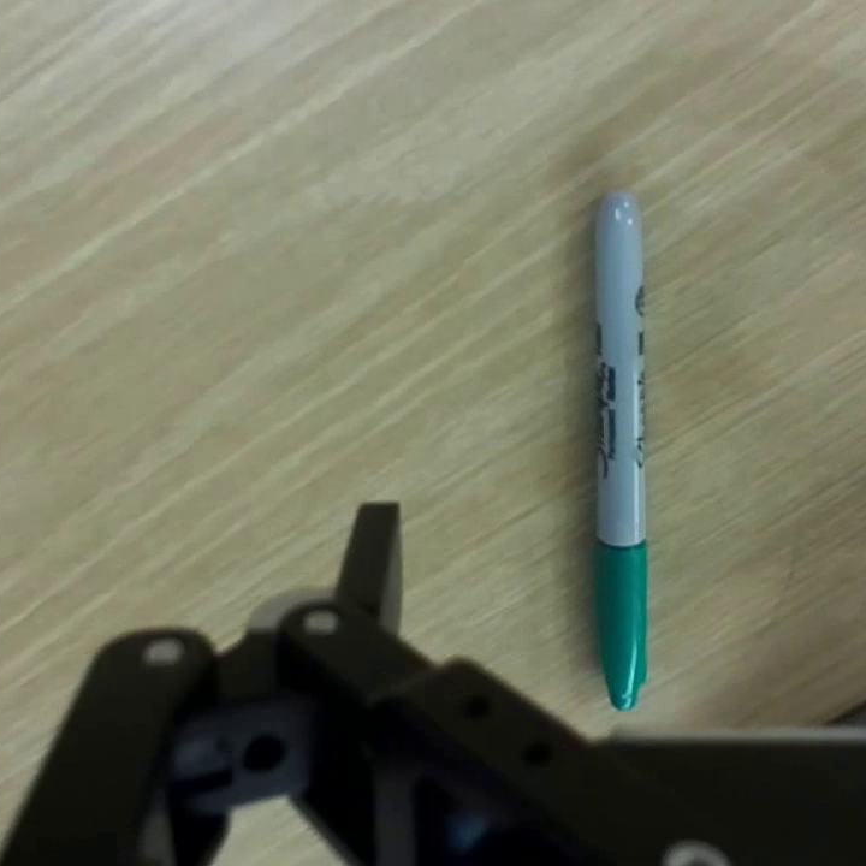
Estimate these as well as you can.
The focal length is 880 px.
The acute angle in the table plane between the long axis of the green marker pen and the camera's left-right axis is 86°.
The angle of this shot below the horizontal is 72°.
